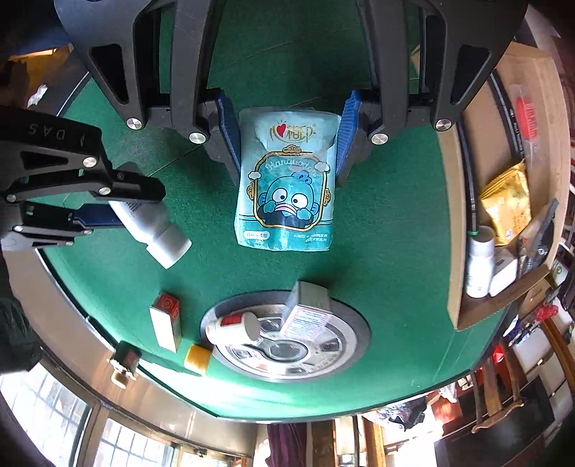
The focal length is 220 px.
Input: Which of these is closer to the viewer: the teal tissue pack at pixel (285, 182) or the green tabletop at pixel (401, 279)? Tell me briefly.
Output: Going with the teal tissue pack.
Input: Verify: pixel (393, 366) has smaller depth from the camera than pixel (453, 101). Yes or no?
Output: No.
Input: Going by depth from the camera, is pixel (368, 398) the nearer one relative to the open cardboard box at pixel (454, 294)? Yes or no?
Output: No.
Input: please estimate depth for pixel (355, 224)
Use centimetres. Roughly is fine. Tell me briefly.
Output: 18 cm from the camera.
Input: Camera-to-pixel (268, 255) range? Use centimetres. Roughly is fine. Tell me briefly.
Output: 20 cm or so.
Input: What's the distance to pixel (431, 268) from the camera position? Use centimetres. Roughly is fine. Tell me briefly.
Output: 20 cm from the camera.
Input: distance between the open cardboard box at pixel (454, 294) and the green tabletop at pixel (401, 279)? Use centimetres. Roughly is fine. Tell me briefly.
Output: Around 7 cm, point to point.
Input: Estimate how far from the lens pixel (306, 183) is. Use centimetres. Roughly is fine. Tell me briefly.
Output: 11 cm, roughly.
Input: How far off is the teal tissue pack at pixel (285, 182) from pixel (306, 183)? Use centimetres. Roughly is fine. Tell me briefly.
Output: About 1 cm.
